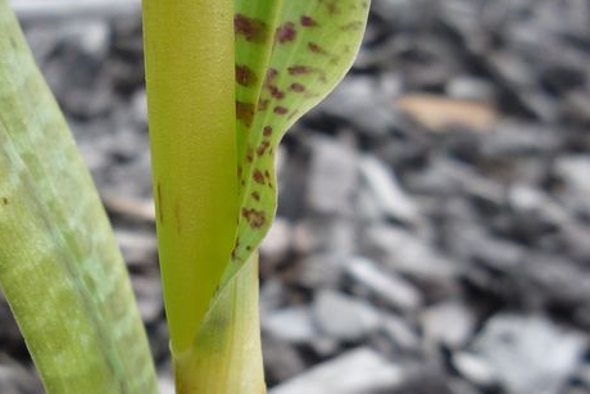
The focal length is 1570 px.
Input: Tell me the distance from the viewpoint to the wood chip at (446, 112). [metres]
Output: 0.489 m from the camera.
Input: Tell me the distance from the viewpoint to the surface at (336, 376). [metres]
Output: 0.393 m from the camera.
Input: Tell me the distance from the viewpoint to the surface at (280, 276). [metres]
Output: 0.421 m from the camera.
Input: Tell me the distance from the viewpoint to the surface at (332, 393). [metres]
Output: 0.388 m from the camera.
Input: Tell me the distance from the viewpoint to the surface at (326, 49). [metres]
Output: 0.268 m from the camera.
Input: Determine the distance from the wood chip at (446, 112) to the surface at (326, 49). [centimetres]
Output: Somewhere around 22.7 cm.
